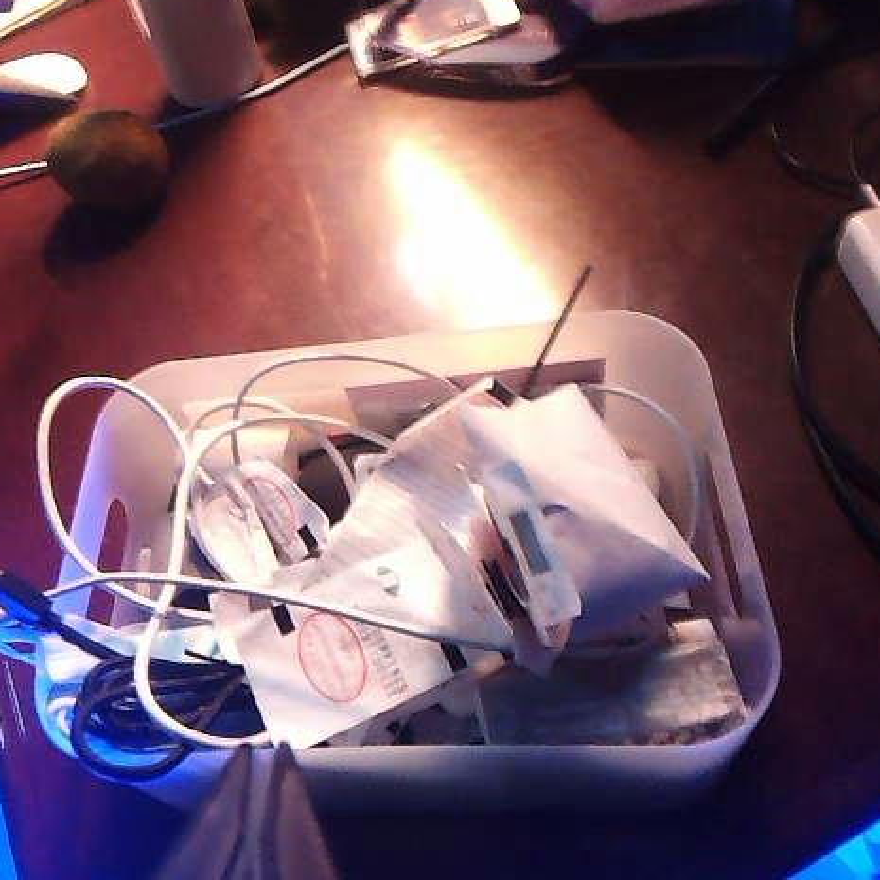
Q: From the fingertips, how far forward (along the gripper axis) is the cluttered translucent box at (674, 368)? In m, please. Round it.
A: Still 0.21 m.
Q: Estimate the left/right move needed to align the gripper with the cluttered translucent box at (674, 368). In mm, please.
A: Just about 120 mm right.
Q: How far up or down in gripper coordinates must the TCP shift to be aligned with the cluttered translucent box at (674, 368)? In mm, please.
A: Move the gripper 59 mm down.
